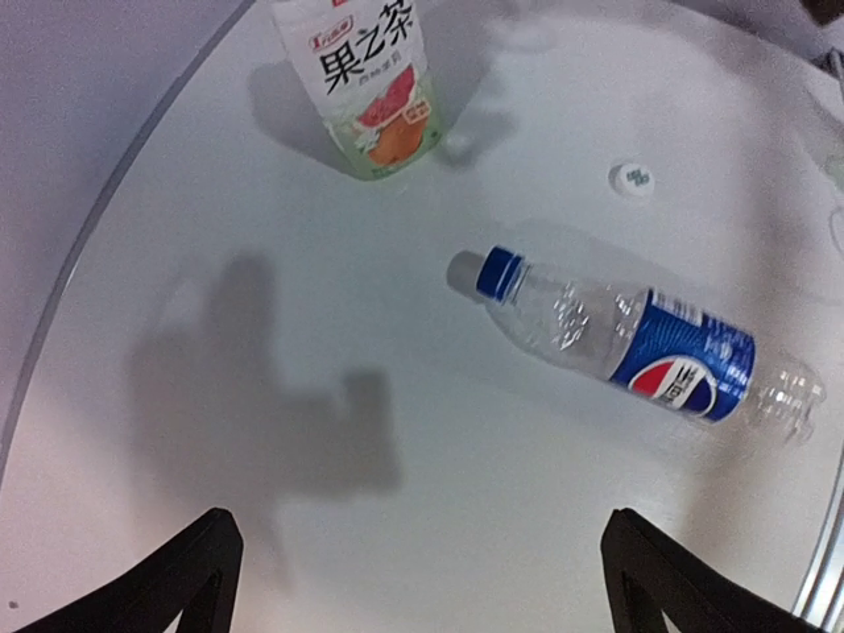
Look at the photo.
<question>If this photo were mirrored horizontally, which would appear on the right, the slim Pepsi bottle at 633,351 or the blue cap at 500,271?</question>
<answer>The blue cap.</answer>
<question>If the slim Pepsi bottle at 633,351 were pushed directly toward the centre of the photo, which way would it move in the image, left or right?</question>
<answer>Left.</answer>
